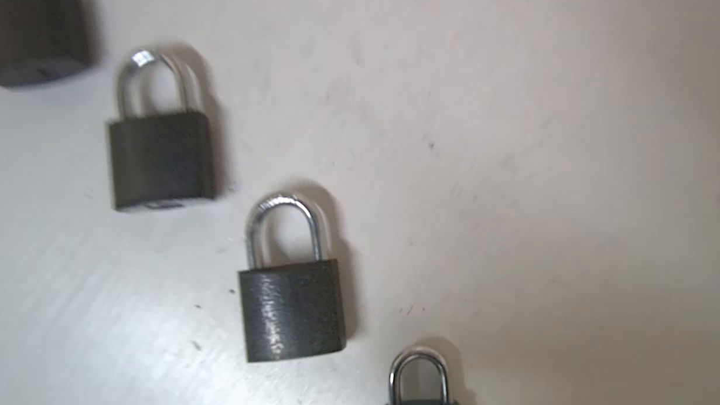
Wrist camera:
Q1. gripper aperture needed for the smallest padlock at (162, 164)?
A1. Around 3.2 cm.

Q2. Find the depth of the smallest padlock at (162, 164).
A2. Around 12.8 cm.

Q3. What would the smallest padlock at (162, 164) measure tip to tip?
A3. Around 5.3 cm.

